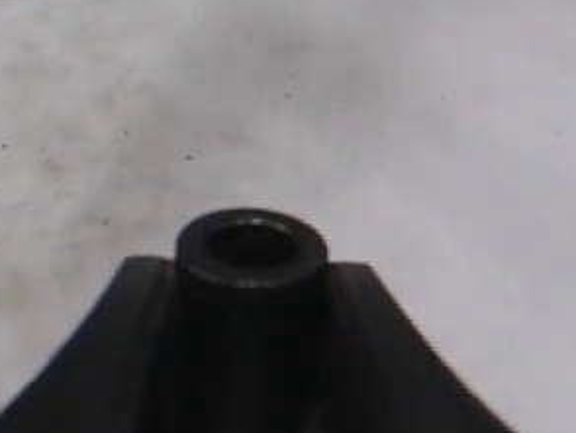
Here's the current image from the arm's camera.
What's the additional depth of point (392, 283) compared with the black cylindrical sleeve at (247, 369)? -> 21.5 centimetres
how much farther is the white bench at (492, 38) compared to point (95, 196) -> 5.7 centimetres
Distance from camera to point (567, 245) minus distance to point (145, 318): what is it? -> 23.4 centimetres
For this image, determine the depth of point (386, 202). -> 34.7 centimetres
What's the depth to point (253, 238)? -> 11.7 centimetres
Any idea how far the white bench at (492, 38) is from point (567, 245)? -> 11.0 centimetres
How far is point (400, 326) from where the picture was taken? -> 10.2 centimetres
